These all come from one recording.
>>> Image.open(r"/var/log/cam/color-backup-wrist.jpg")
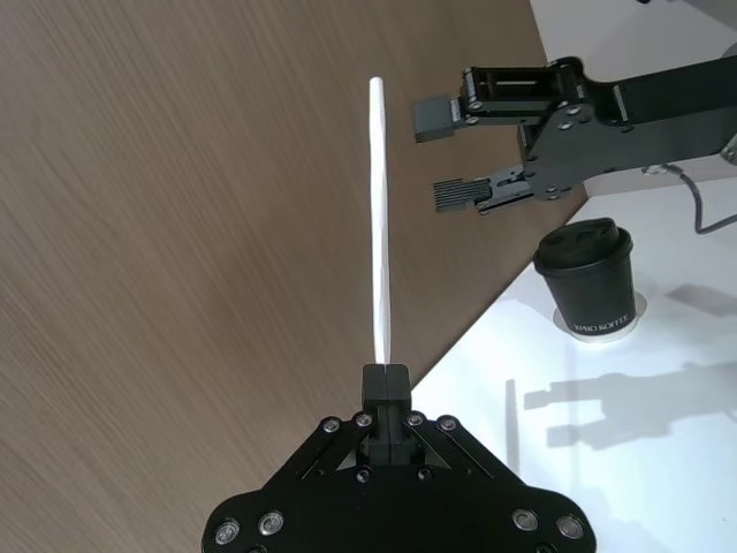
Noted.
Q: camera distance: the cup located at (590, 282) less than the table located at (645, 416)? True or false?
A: false
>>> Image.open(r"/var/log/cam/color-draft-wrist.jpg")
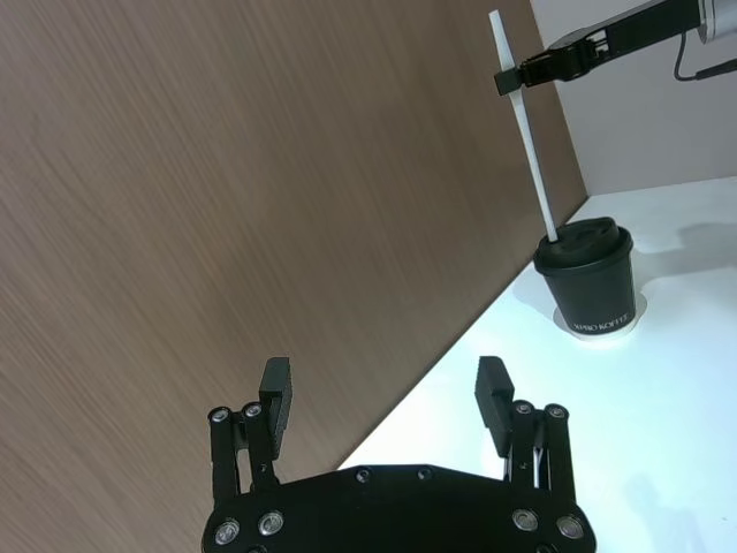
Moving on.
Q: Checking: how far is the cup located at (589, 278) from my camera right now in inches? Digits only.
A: 16.1
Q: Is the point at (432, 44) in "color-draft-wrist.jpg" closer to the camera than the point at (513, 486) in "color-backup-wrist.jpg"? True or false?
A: false
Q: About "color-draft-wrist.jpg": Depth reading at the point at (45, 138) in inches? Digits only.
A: 11.9
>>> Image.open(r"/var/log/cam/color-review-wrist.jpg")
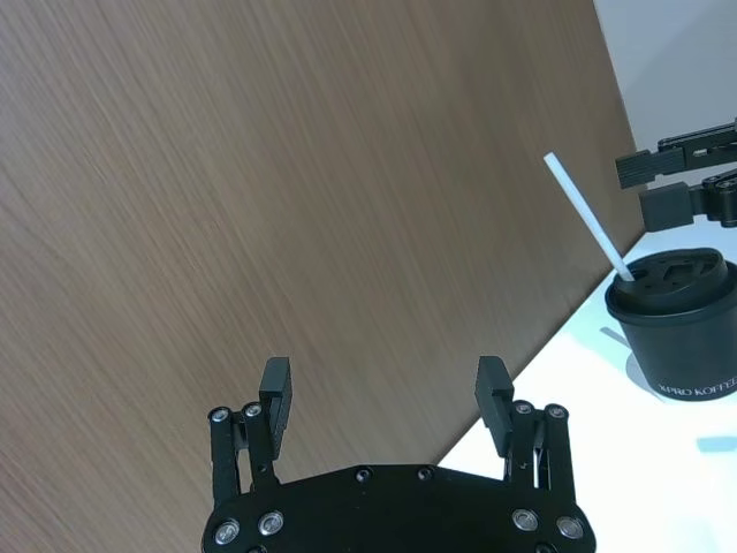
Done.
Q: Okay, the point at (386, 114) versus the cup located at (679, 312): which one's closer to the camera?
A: cup located at (679, 312)
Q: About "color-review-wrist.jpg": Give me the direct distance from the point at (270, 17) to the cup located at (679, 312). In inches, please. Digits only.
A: 14.0
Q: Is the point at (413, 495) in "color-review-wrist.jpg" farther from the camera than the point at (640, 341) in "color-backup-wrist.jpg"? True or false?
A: false
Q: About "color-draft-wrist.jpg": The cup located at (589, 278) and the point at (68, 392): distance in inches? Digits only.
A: 16.8
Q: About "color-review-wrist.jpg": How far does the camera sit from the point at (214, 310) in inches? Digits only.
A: 11.9
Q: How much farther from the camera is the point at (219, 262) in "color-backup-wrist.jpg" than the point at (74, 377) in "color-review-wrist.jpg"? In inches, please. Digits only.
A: 4.8
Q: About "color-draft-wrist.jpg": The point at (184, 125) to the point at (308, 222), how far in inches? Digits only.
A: 5.3
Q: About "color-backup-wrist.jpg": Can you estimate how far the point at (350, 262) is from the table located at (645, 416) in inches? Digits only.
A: 11.4
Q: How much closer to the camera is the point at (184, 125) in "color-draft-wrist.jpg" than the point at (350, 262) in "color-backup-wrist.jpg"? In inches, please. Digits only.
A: 4.1
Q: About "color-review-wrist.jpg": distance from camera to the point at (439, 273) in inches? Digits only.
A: 16.5
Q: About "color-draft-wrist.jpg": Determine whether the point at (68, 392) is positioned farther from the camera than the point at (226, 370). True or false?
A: false
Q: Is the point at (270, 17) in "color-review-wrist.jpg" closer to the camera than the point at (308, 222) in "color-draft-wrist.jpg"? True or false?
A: true
